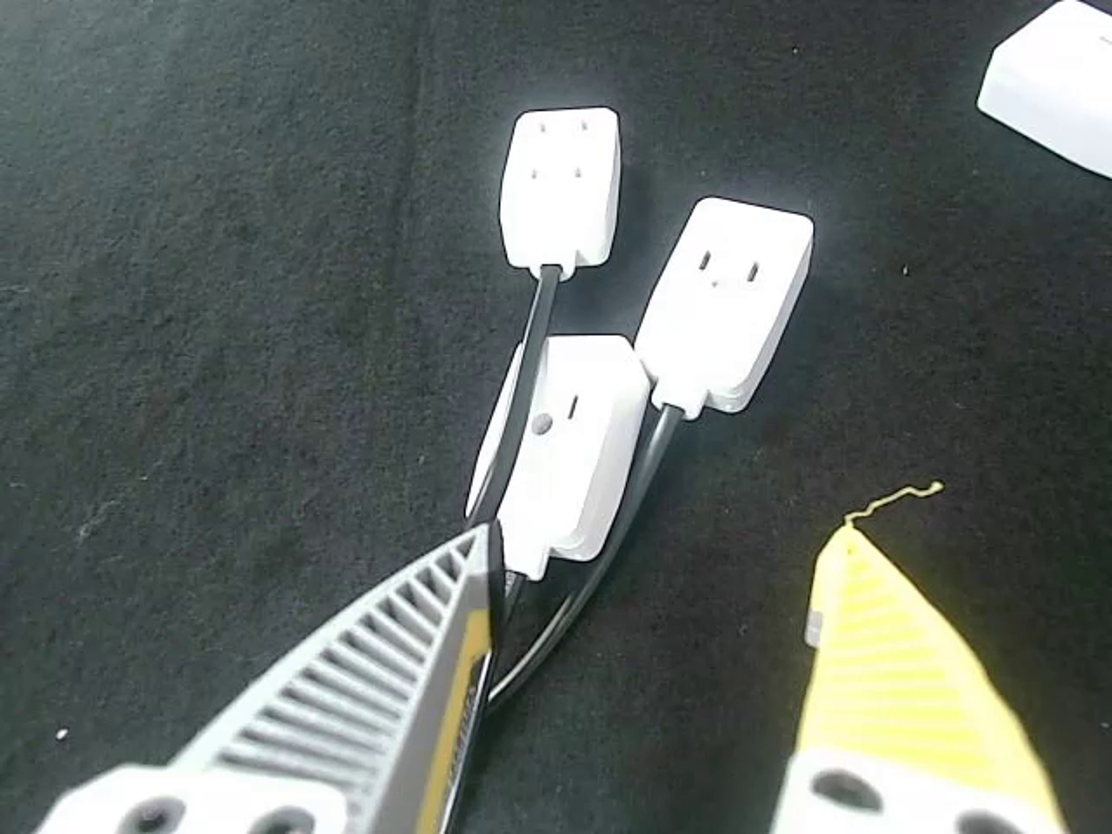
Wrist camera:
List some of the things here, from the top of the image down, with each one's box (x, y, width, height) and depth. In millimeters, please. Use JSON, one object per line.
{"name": "white power outlet", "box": [500, 108, 120, 172], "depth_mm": 206}
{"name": "white power outlet", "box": [636, 198, 177, 221], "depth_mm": 181}
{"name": "black electrical cord", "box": [464, 266, 99, 264], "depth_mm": 154}
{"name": "white power outlet", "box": [467, 335, 181, 245], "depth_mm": 163}

